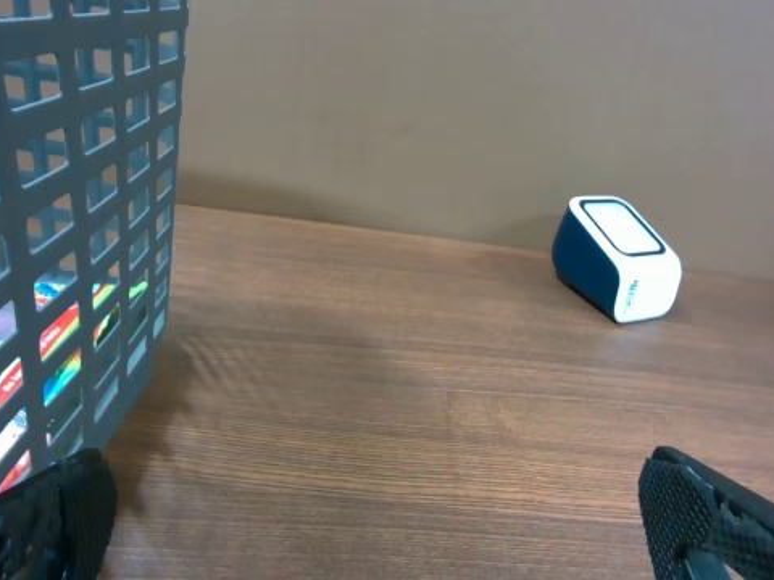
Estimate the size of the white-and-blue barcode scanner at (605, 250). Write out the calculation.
Real span: about 13.6 cm
Edge pixels: (563, 218), (673, 301)
Span in pixels = sqrt((673 - 563)^2 + (301 - 218)^2) = 138 px
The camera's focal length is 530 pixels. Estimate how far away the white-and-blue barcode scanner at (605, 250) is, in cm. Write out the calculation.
Depth = focal length * real span / span in pixels = 530 * 13.6 / 138 = 52.2 cm
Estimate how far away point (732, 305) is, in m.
0.588
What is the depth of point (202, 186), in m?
0.607
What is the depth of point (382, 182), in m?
0.607
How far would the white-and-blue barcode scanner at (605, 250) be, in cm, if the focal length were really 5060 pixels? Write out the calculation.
Depth = focal length * real span / span in pixels = 5060 * 13.6 / 138 = 498.7 cm
